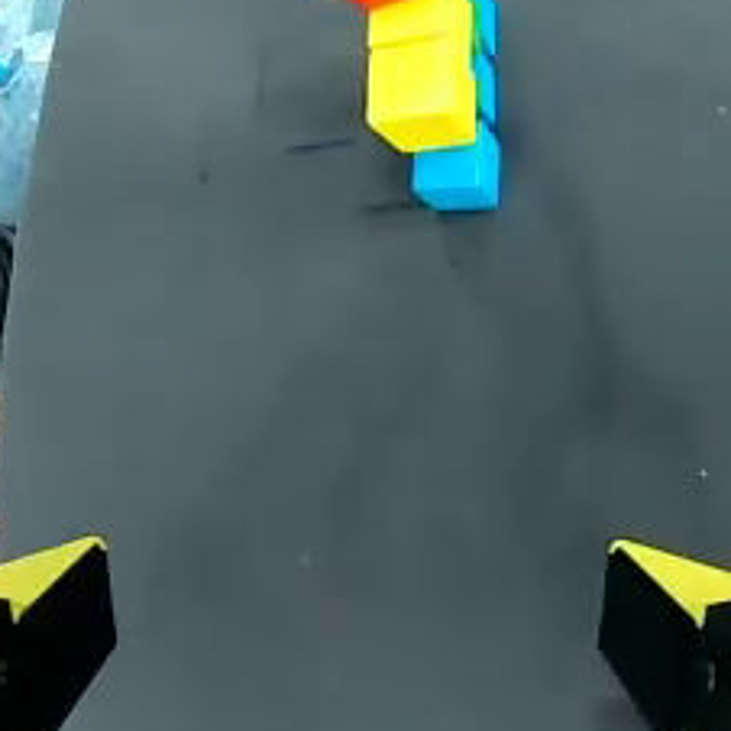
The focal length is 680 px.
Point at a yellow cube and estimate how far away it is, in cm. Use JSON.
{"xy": [418, 101], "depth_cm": 22.4}
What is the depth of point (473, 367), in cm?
29.2
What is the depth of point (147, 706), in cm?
34.6
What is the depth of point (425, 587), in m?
0.286
